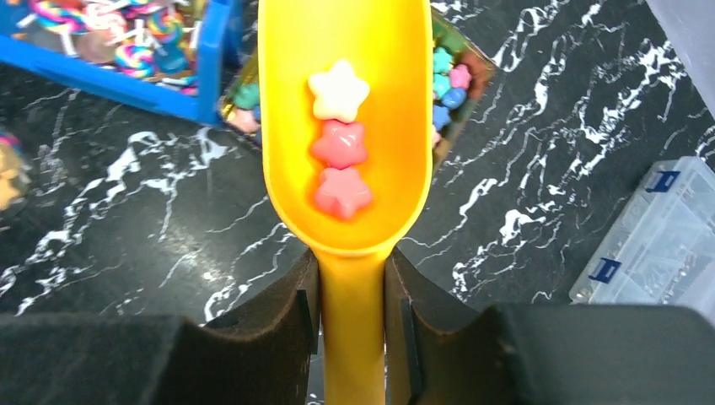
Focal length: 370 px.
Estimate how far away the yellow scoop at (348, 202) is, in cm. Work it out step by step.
Actual span ≈ 5.3 cm
Edges: (272, 202), (423, 202)
Span in pixels = 423 - 272 = 151 px
Depth = focal length · actual span / span in pixels = 370 · 5.3 / 151 = 13.0 cm
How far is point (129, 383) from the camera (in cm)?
3.0
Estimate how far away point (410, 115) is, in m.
0.14
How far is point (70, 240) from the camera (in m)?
0.29
